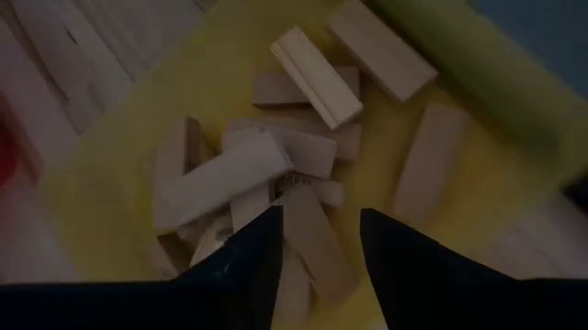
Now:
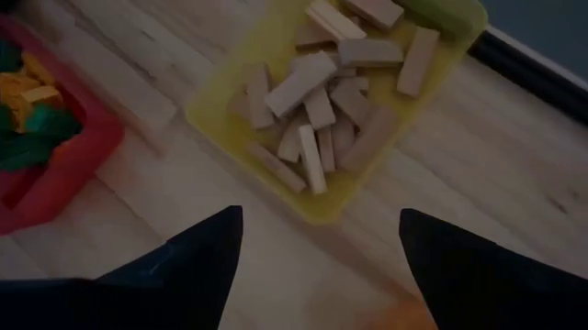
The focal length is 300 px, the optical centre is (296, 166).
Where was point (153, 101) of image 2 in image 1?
[60, 133]
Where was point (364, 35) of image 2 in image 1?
[358, 108]
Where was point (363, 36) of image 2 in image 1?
[356, 110]
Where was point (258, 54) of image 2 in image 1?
[204, 97]
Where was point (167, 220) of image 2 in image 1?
hidden
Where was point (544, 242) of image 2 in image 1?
out of view
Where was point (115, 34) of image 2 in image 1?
[36, 28]
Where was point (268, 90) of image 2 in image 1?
[182, 172]
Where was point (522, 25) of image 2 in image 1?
out of view
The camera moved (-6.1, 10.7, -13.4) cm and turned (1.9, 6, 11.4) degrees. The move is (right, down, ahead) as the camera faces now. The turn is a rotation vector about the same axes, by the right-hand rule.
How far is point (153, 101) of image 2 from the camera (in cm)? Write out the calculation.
Same point in image 1: (60, 133)
Lens distortion: small
Corrected for the turn = (60, 133) rotated by (-1.9, -6, -11.4) degrees = (4, 195)
Parallax in x = 4 − 153 = -149 px
Pixels from centre = 4 − 296 = -292 px
Depth = (focal length × move right − pixels from centre × move ahead) ÷ parallax = (300 × (-6.1) − (-292) × (-13.4)) ÷ (-149) = (-1830 − 3912.8) ÷ (-149) = -5742.8 ÷ (-149) = 38.5 cm
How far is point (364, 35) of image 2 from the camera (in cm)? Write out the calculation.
Same point in image 1: (358, 108)
Lens distortion: small
Corrected for the turn = (358, 108) rotated by (-1.9, -6, -11.4) degrees = (314, 111)
Parallax in y = 111 − 35 = 76 px
Pixels from centre = 111 − 166 = -55 px
Depth = (focal length × move down − pixels from centre × move ahead) ÷ parallax = (300 × 10.7 − (-55) × (-13.4)) ÷ 76 = (3210 − 737) ÷ 76 = 2473 ÷ 76 = 32.5 cm
